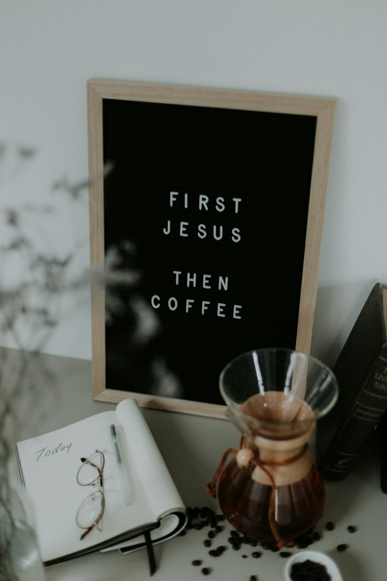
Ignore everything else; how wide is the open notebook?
Approximately 17.3 cm.
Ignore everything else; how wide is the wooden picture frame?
Approximately 26.5 cm.
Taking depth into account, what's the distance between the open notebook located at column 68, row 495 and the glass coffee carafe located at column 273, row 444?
Approximately 24.4 cm.
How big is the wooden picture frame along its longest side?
Approximately 37.3 cm.
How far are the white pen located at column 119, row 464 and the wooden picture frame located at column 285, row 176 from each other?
Approximately 37.1 cm.
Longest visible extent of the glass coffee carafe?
Approximately 20.2 cm.
